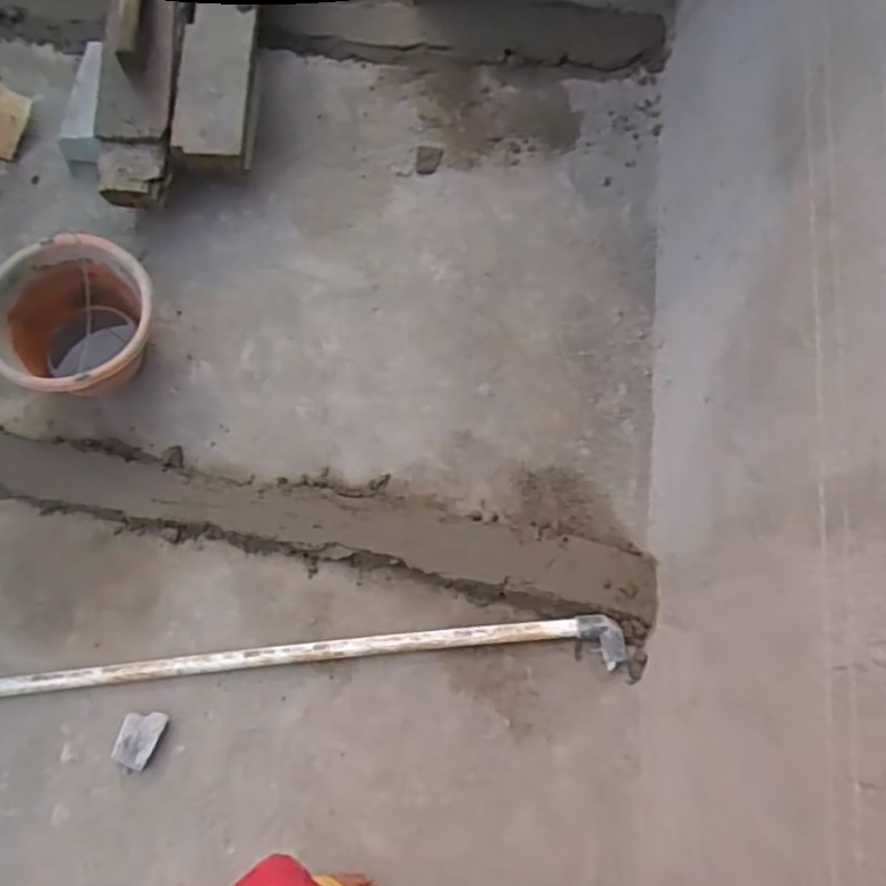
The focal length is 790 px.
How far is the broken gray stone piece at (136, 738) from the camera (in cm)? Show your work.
Opposite edges: (154, 711), (126, 769)
Physical span ~ 9.5 cm
Span in the image = sqrt((154 - 126)**2 + (769 - 711)**2) = 64 px
Depth = focal length * physical span / span in the image = 790 * 9.5 / 64 = 117.3 cm
